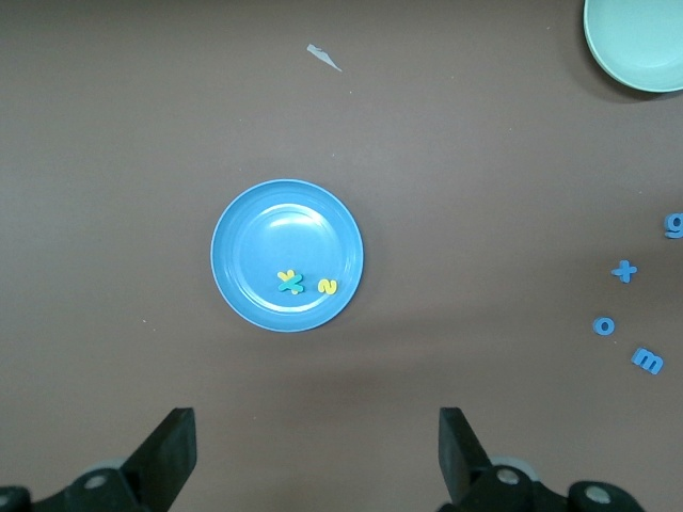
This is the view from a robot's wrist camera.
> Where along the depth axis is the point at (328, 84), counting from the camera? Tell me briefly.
541 mm, roughly.
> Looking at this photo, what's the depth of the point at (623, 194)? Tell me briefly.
I'd estimate 547 mm.
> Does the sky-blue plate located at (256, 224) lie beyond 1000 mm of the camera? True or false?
False
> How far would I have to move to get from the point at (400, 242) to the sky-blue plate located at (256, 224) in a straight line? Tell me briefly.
Approximately 193 mm.
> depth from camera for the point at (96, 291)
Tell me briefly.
It's roughly 561 mm from the lens.
